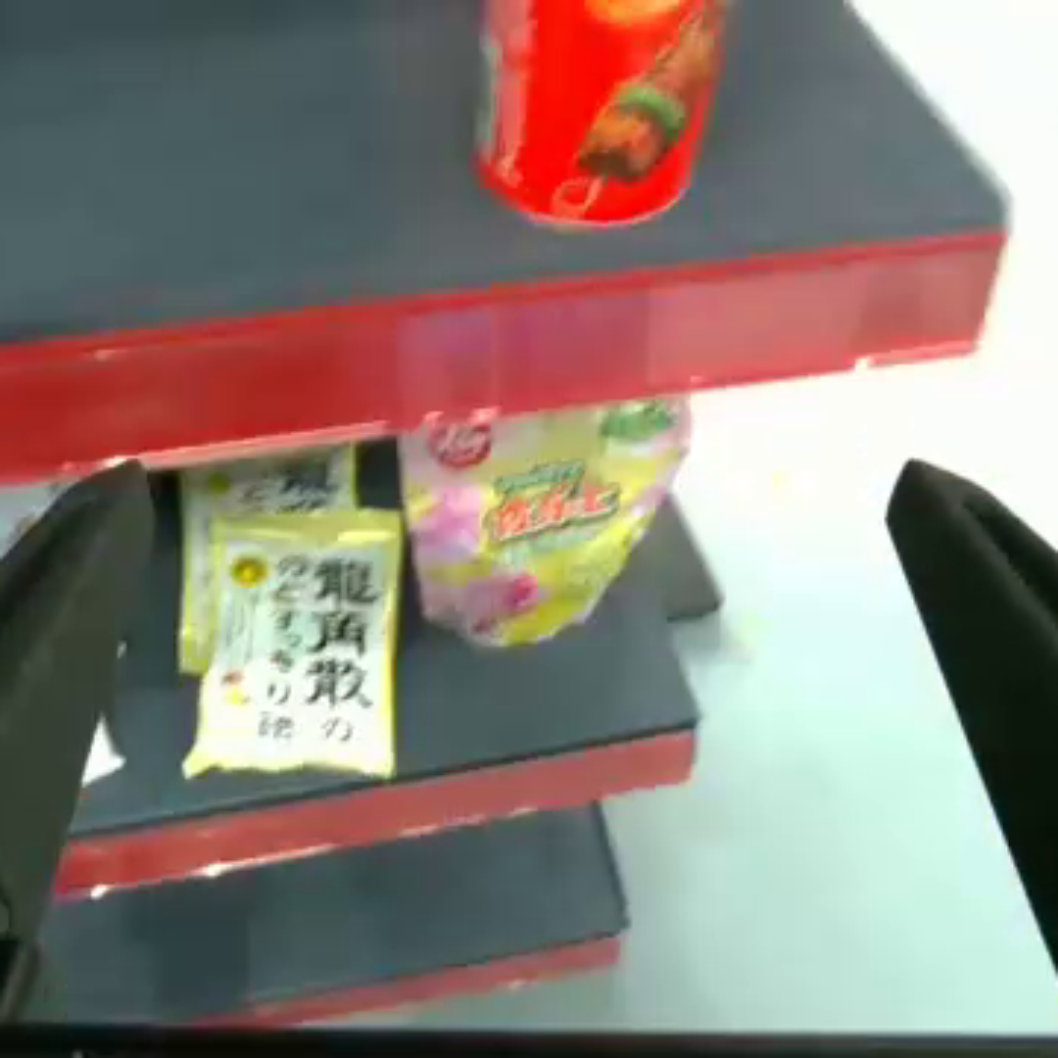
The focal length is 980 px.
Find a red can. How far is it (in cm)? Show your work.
Location: (592, 119)
Opposite edges: (489, 113), (706, 113)
Apparent size = 706 − 489 = 217 px
Physical size ≈ 6.0 cm
Depth = focal length × physical size / apparent size = 980 × 6.0 / 217 = 27.1 cm
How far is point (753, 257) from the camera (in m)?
0.287
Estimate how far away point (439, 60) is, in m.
0.340
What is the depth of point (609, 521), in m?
0.621
